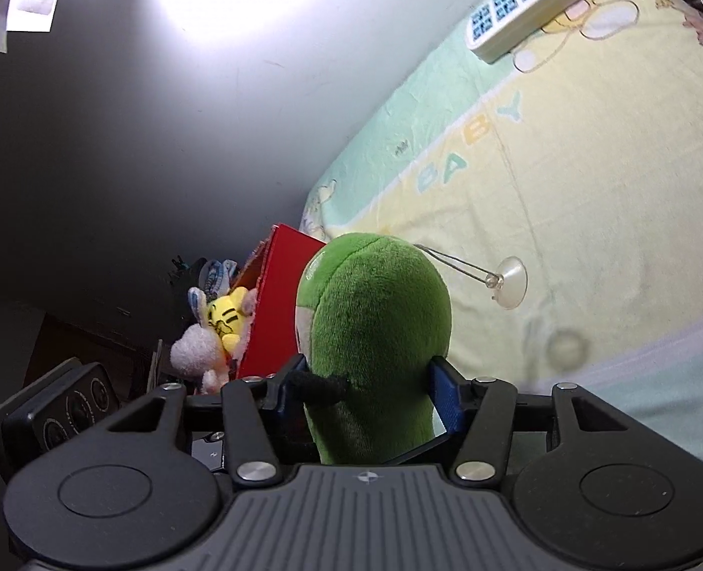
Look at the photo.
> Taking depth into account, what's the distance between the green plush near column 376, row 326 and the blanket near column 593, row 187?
about 7.5 inches
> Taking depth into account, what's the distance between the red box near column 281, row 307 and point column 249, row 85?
about 20.5 inches
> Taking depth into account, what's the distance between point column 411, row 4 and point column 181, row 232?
about 37.1 inches
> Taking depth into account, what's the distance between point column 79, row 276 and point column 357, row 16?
about 68.8 inches
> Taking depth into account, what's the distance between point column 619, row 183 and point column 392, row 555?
about 9.5 inches
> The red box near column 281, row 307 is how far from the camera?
about 13.8 inches
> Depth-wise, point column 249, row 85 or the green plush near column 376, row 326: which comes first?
the green plush near column 376, row 326
